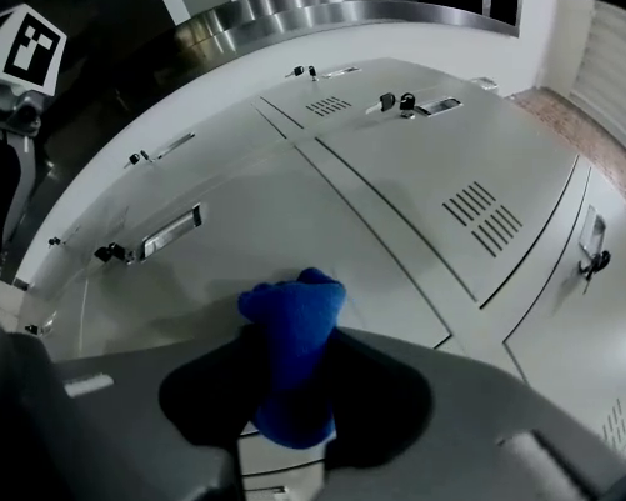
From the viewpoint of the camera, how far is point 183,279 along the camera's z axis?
0.542ft

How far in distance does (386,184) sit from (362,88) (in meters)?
0.289

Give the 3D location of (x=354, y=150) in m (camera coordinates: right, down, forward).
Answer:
(0.052, -0.120, 0.209)

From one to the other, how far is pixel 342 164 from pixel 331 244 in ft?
0.341

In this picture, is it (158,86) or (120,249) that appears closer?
(120,249)

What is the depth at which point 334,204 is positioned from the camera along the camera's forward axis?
0.578 feet

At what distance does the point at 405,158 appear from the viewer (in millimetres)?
189

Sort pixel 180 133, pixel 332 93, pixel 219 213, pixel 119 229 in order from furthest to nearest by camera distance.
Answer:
pixel 180 133 > pixel 332 93 > pixel 119 229 > pixel 219 213

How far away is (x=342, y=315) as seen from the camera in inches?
5.11

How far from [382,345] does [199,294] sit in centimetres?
15.6

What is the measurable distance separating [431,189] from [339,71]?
463mm

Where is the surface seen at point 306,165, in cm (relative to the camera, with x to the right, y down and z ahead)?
(-0.6, -10.1, 21.0)

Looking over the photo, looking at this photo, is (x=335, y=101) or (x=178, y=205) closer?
(x=178, y=205)

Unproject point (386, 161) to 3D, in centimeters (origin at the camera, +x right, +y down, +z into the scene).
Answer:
(8.3, -9.7, 19.1)

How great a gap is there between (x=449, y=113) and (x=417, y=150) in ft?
0.447

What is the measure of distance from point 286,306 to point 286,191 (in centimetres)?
13.8

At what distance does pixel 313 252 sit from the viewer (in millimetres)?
155

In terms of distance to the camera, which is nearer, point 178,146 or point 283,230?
point 283,230

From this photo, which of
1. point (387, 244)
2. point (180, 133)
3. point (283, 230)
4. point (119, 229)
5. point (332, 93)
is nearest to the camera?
point (387, 244)

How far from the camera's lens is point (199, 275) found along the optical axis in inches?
6.48

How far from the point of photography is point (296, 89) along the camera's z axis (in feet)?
1.154

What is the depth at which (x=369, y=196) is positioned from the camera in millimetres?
173

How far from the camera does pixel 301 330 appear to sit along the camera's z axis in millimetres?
90
